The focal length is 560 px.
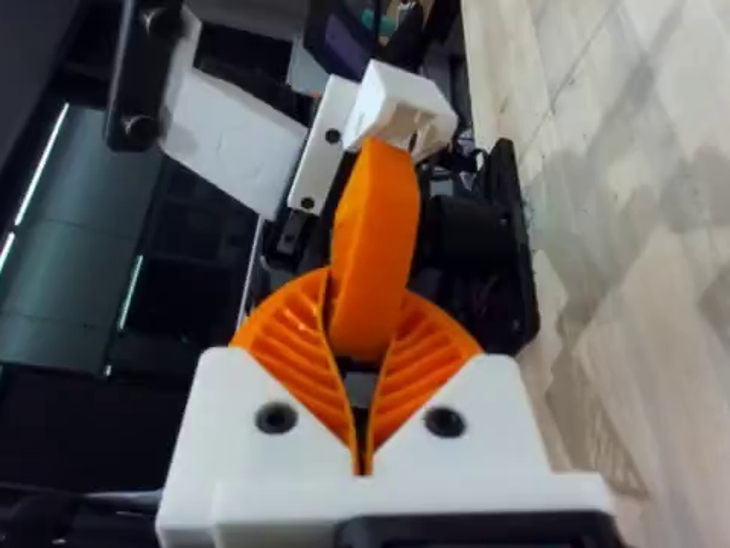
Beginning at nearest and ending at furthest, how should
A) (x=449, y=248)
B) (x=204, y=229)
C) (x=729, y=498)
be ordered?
(x=729, y=498) < (x=449, y=248) < (x=204, y=229)

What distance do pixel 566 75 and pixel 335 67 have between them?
0.66 metres

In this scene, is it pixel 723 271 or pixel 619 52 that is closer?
pixel 723 271

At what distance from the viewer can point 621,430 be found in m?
0.31

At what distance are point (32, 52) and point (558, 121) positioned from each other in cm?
327.6

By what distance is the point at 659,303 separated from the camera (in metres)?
0.30

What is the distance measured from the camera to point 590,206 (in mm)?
381

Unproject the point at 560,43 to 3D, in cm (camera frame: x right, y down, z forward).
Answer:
(16.4, -19.4, 47.1)

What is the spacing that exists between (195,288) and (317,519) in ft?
12.54

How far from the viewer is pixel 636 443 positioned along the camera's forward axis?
0.30 metres

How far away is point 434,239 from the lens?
0.46m

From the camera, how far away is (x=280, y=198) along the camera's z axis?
1.056 ft

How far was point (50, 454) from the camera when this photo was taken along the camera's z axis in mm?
1639

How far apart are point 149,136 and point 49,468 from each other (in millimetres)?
1665

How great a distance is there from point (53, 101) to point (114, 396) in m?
2.08

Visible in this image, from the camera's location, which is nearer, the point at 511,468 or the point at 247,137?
the point at 511,468

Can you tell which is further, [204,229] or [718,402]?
[204,229]

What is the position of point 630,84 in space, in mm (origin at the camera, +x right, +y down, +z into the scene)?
(170, -122, 361)

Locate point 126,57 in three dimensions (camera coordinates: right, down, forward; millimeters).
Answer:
(-135, -123, 307)

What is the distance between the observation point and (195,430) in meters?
0.12

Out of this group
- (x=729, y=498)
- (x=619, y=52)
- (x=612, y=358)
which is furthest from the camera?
(x=619, y=52)

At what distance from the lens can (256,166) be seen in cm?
32.2

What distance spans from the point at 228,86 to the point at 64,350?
3513 millimetres
